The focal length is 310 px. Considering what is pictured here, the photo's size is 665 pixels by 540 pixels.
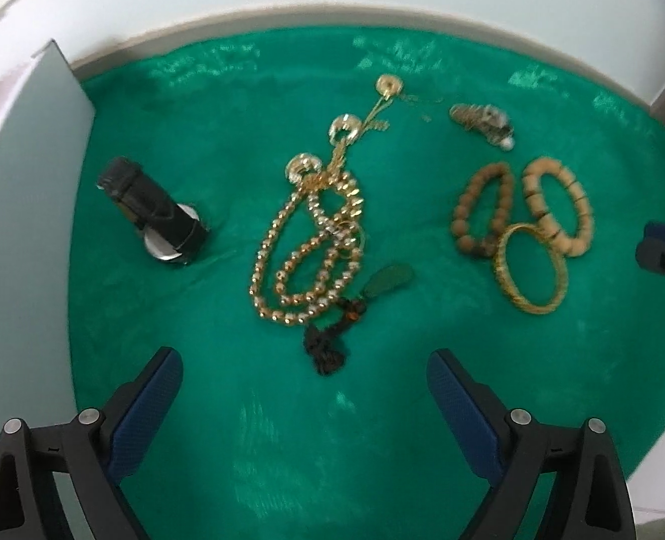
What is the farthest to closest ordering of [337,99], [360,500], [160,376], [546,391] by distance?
[337,99] > [546,391] > [360,500] > [160,376]

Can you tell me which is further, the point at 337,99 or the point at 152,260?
the point at 337,99

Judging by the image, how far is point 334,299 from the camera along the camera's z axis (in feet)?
0.548

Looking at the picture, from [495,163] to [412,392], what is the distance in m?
0.177

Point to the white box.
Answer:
(20,233)

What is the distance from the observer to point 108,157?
0.186 m

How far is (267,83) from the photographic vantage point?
0.219 meters

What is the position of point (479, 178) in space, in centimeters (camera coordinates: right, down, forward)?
(10.8, -6.5, 20.0)

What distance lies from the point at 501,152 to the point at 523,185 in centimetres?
3.4

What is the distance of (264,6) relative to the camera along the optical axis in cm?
19.8

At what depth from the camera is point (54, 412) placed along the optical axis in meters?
0.106

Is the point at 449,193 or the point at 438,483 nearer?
the point at 438,483

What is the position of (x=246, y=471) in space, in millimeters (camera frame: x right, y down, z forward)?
(-42, 107, 133)

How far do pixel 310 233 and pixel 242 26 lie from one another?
205 millimetres

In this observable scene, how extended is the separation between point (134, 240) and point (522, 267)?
260 millimetres

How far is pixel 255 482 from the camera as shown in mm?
132

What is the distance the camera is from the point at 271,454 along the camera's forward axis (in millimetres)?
138

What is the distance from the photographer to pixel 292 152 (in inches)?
7.80
